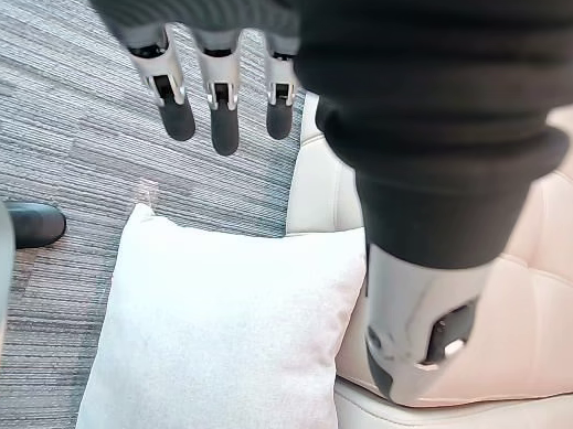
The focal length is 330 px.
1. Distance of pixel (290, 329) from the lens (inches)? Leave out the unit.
15.1
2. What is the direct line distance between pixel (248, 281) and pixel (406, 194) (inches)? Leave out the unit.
14.5
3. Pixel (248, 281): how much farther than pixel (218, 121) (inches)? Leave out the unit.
9.5
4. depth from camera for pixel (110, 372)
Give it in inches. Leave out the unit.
18.0
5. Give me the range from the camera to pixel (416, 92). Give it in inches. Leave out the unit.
2.0
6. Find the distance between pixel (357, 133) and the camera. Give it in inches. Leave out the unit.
2.4
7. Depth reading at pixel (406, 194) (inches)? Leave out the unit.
2.4
